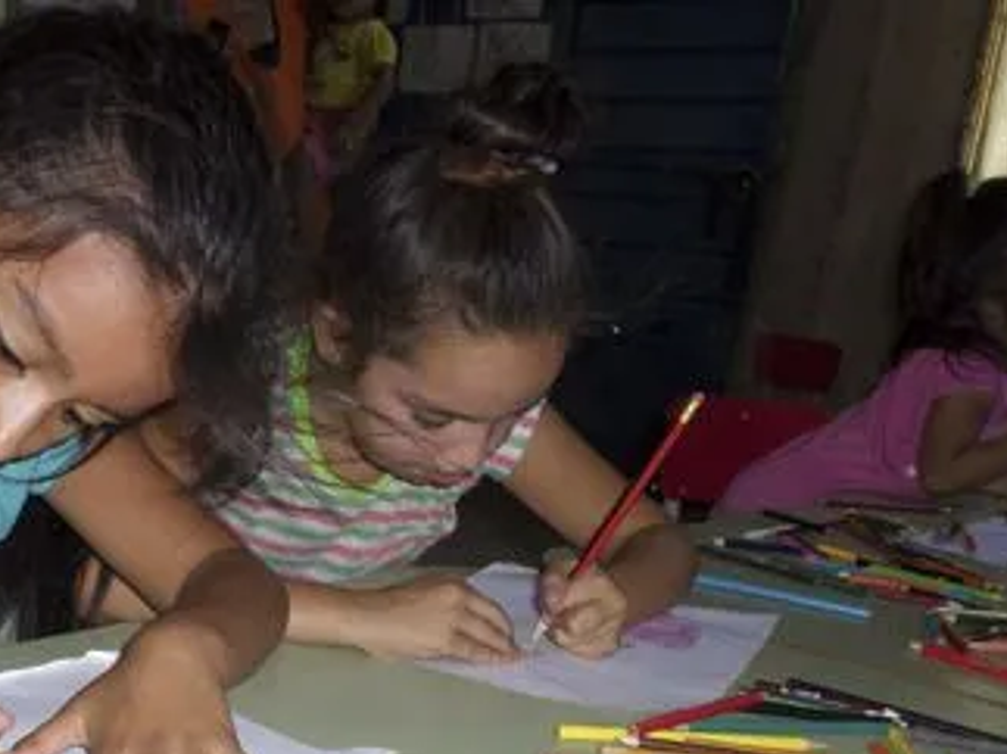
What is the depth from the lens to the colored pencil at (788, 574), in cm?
125.0
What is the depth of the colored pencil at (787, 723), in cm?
81.5
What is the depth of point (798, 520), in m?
1.471
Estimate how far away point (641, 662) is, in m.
0.945
